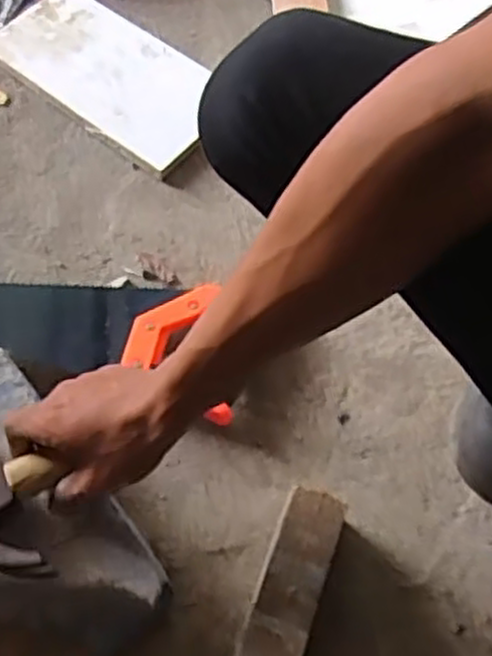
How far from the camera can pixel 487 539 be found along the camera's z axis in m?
0.64

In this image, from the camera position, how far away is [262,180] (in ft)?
1.44

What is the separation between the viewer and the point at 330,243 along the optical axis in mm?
376

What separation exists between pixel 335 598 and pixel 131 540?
0.16m

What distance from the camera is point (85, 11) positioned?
0.84m

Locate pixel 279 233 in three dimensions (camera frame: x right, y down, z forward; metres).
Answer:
(0.016, -0.048, 0.390)

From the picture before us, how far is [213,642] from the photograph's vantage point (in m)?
0.60

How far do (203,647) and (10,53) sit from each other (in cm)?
61.3

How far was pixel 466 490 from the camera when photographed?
0.66m

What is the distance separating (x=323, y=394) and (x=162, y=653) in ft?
0.78

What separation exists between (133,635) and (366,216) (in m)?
0.39

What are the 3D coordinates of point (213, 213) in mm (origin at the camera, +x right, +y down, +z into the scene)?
(-32, -110, 733)

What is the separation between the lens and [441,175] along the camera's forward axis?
340 millimetres

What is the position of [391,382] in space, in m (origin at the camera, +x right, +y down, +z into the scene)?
(0.121, 0.043, 0.688)

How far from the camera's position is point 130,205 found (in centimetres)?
75.9

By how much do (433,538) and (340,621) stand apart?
99 mm

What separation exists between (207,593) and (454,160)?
40.2 cm

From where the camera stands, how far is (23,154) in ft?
2.54
